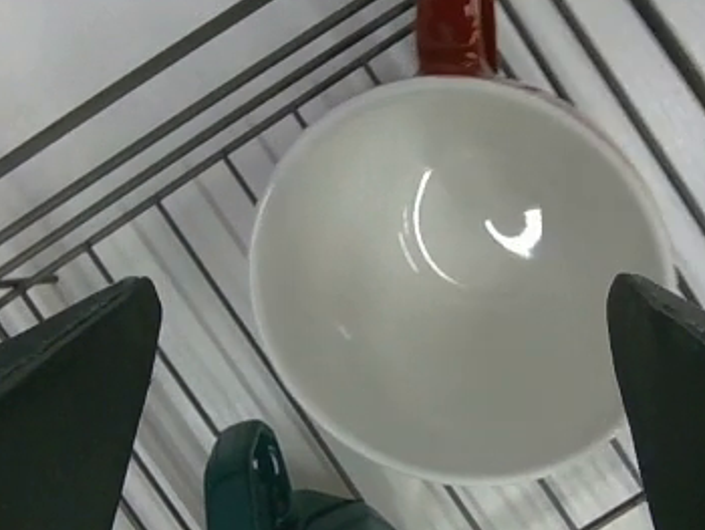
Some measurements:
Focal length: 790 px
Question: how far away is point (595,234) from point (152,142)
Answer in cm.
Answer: 16.9 cm

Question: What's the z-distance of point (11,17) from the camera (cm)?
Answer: 29.7 cm

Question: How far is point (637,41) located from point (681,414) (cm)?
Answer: 21.4 cm

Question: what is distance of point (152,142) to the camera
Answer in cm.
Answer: 29.9 cm

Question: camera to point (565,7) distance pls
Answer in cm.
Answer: 28.5 cm

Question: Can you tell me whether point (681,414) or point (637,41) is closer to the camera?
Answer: point (681,414)

